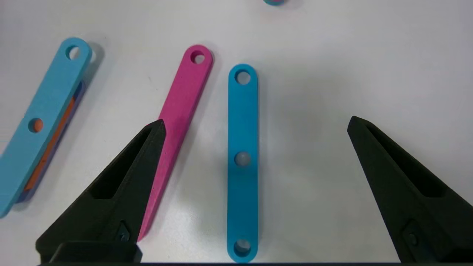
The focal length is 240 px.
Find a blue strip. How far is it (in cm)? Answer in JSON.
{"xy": [25, 149], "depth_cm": 14.2}
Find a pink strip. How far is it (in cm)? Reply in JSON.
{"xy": [178, 110], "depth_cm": 14.9}
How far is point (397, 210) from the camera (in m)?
0.09
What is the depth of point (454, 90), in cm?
15.0
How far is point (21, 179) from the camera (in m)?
0.14
